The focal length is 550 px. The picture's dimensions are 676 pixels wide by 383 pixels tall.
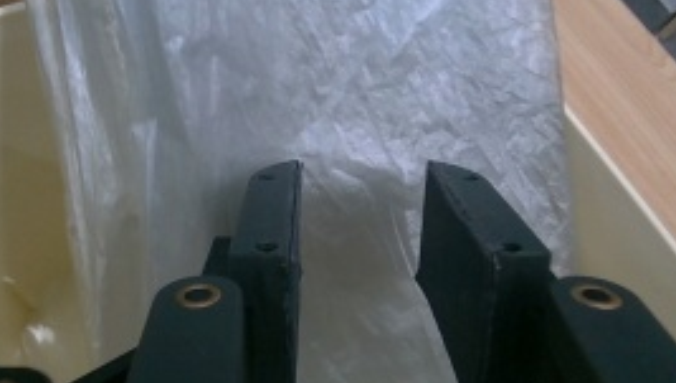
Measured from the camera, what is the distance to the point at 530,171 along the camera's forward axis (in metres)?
0.15

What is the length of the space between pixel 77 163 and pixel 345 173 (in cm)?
6.1

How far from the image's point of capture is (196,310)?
0.07m

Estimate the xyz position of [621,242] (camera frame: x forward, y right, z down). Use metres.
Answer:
(0.146, 0.074, 0.013)

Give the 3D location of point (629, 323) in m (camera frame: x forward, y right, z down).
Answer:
(0.064, 0.033, 0.015)

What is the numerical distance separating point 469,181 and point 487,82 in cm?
6.3

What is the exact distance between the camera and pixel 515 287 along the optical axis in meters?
0.08

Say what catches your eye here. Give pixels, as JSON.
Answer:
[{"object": "bag film", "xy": [312, 31]}]

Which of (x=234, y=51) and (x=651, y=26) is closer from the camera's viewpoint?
(x=234, y=51)

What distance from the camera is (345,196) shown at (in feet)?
0.43

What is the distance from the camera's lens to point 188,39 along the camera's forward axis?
0.416 feet

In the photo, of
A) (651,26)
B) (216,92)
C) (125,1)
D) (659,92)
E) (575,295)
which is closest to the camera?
(575,295)

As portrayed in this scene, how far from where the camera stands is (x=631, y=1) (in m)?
1.40

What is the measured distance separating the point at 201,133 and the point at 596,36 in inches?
13.92

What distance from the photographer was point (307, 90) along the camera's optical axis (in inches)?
5.51

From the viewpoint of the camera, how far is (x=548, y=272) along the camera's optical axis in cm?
7.6

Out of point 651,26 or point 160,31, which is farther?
point 651,26
